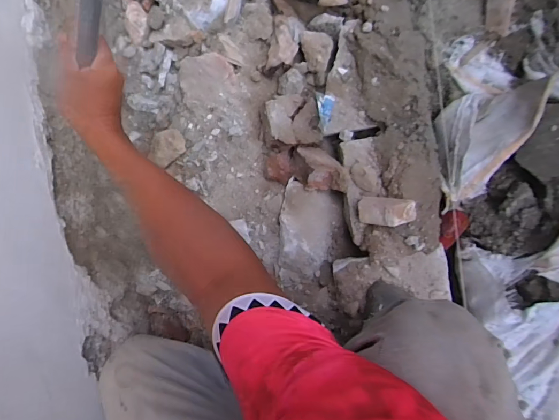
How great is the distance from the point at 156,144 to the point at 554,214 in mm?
693

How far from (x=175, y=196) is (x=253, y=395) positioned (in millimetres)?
217

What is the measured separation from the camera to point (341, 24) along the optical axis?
0.650 metres

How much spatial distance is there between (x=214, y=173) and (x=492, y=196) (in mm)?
510

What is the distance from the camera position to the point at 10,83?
1.616 ft

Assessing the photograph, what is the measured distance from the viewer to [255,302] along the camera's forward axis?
32.4cm

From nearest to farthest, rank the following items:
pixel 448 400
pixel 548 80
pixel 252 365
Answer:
1. pixel 448 400
2. pixel 252 365
3. pixel 548 80

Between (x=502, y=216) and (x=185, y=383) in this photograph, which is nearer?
(x=185, y=383)

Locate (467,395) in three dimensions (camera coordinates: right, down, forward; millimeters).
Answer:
(125, 124, 244)

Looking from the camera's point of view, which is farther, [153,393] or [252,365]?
[153,393]

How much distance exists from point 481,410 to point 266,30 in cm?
65.9

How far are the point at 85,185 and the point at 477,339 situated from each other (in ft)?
2.022

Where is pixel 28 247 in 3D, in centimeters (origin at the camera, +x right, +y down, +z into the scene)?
(-32.6, 4.9, 48.2)

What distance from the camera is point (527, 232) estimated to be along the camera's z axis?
1.975 feet

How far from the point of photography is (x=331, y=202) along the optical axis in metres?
0.719

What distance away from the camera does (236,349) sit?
0.963 feet

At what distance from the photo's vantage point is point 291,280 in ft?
2.272

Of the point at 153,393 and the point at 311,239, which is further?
the point at 311,239

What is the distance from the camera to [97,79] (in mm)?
423

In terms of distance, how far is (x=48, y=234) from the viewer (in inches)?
20.38

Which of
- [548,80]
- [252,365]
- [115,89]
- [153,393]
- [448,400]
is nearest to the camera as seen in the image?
[448,400]

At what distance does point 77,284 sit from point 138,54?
1.421ft

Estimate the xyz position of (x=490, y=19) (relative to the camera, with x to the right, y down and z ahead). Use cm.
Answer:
(39.6, -35.8, 67.4)
